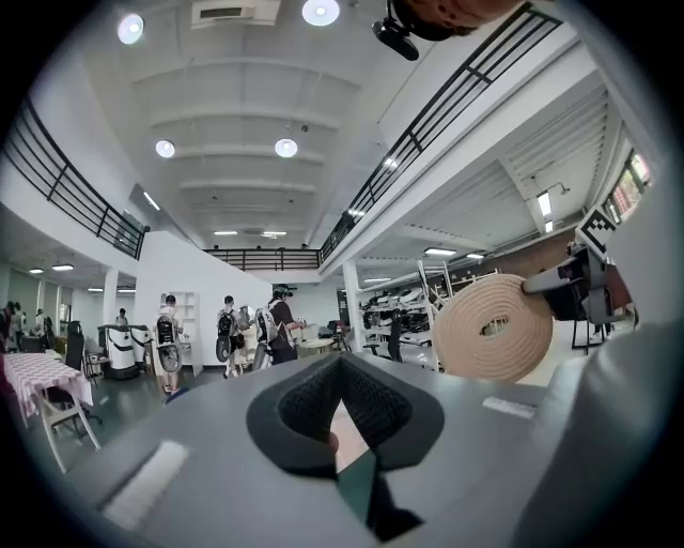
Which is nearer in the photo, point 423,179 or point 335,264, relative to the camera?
point 423,179

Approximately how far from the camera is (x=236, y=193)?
5392 mm

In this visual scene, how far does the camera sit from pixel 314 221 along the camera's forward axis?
6988 millimetres

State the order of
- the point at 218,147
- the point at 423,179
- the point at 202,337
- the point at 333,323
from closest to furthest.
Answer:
1. the point at 423,179
2. the point at 202,337
3. the point at 218,147
4. the point at 333,323

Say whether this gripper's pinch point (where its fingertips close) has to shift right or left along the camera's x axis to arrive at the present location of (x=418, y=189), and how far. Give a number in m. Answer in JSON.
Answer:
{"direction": "right", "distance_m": 0.952}

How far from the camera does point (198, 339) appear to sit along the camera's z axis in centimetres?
279.4

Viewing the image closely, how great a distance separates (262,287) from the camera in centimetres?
384.4

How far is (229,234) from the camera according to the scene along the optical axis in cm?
750.0

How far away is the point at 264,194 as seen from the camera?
5.88 m

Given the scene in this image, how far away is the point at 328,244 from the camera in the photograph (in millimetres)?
5685

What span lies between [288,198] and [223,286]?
4.65m

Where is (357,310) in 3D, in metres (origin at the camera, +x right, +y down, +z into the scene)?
(0.354, 0.876, 3.581)

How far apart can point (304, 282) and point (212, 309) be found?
315.0 centimetres

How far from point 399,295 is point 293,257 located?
4526mm

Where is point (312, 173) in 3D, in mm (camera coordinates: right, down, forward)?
(-1108, -3733, 5495)

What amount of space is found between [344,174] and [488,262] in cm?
615.9

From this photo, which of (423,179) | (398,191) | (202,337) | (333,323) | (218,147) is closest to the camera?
(423,179)

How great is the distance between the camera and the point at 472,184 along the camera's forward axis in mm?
1897

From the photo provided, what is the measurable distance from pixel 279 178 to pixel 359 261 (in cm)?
439.8

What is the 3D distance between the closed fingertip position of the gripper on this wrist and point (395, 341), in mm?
2008

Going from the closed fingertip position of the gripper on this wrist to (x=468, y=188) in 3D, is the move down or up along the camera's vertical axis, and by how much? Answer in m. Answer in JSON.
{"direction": "up", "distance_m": 1.376}

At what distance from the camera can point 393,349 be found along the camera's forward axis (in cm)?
184.0

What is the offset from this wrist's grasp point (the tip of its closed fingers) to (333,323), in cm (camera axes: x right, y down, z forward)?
(-32.6, 201.5, 617.6)

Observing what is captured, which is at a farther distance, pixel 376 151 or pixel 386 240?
pixel 376 151

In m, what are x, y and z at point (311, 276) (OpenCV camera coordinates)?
(-1.136, 0.161, 5.945)

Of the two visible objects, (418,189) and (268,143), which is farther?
(268,143)

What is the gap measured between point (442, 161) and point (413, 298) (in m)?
1.82
